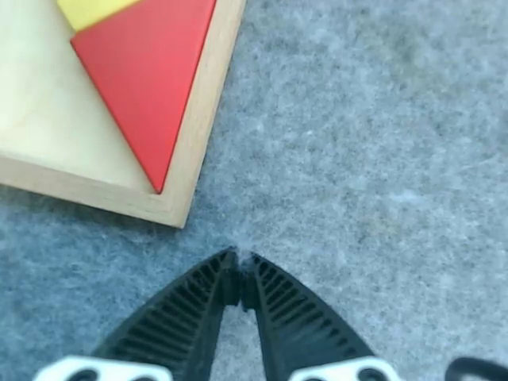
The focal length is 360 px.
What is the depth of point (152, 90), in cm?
13.3
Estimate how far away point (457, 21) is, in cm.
15.1
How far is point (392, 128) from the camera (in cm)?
14.4
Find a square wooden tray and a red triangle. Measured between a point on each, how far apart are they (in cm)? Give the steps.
Square wooden tray: pixel (64, 148), depth ≈ 13.6 cm
Red triangle: pixel (140, 55), depth ≈ 13.4 cm
Offset across the image ≈ 4.5 cm
Depth offset = 13.6 - 13.4 = 0.2 cm
Distance = √(offset across the image² + depth offset²) = √(4.5² + 0.2²) = 4.5 cm
